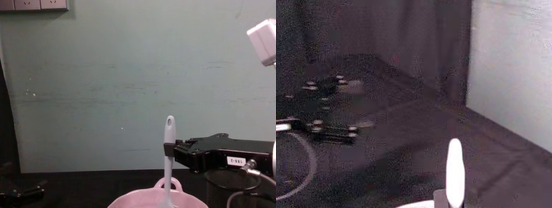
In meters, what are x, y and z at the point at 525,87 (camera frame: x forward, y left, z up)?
(0.826, -0.325, 0.050)

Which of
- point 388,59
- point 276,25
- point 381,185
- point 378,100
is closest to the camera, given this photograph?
point 381,185

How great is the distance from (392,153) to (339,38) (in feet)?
1.583

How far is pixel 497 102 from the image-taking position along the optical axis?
3.057ft

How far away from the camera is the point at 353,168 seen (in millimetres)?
459

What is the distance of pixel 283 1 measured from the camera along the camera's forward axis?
72.4 centimetres

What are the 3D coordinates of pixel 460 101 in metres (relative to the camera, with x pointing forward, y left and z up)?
(1.008, -0.162, 0.011)

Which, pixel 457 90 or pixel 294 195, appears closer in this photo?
pixel 294 195

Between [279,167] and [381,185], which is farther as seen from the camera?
[279,167]

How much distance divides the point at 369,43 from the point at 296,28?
0.210m

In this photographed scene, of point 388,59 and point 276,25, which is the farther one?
point 388,59

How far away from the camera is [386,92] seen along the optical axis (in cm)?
67.5

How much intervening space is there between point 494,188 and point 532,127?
500mm

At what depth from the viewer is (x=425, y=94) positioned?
0.666m

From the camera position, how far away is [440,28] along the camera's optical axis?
902mm

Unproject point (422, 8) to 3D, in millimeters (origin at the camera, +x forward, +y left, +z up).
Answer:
(864, -26, 288)

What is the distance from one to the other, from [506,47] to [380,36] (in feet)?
1.248

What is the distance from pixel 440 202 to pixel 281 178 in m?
0.367

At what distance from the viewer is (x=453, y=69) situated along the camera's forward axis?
94.9 centimetres

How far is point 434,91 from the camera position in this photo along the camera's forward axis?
0.675m

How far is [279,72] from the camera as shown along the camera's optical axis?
0.791m

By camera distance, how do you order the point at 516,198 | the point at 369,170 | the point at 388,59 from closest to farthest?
the point at 516,198, the point at 369,170, the point at 388,59

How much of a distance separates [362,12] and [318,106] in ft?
1.700
